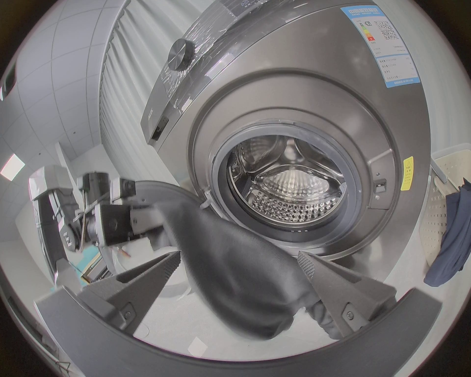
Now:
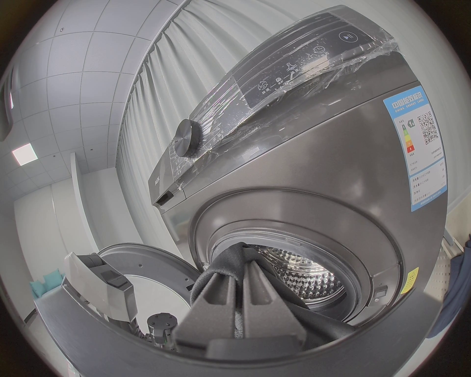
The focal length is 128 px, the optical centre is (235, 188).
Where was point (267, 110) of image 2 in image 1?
[249, 16]
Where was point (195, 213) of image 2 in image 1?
[191, 128]
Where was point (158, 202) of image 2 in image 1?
[153, 138]
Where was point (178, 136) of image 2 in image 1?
[173, 54]
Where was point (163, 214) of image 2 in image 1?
[159, 150]
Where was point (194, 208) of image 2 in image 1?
[190, 122]
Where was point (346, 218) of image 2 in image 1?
[329, 92]
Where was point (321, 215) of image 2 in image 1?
[307, 92]
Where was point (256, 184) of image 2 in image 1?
[247, 73]
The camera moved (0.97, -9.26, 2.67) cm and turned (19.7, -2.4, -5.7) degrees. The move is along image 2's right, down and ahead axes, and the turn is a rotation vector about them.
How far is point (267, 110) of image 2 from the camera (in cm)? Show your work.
Same point in image 1: (249, 16)
Lens distortion: too large to triangulate
Estimated depth: about 11.2 cm
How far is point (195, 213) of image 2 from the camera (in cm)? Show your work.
Same point in image 1: (191, 128)
Lens distortion: too large to triangulate
Estimated depth: about 24.4 cm
